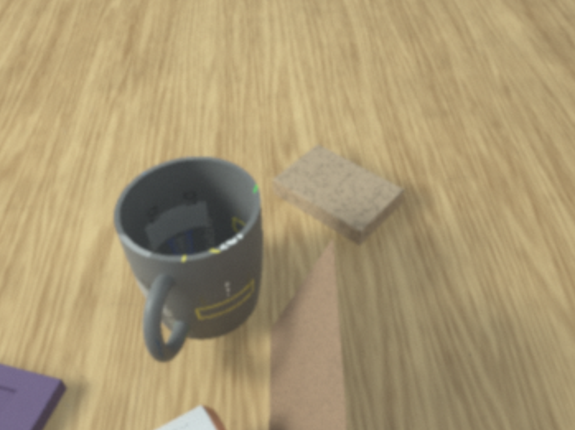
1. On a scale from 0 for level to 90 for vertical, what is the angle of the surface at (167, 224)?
85 degrees.
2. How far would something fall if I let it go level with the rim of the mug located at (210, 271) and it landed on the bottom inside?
8.4cm.
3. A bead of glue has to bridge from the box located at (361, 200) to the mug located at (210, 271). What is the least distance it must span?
6.1cm.
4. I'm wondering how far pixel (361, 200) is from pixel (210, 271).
15.5cm.
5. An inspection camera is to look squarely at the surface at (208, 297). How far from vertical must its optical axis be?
87 degrees.
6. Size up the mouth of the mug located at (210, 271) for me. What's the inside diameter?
7.7cm.
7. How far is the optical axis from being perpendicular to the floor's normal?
47 degrees.
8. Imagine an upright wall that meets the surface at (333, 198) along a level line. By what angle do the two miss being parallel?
90 degrees.
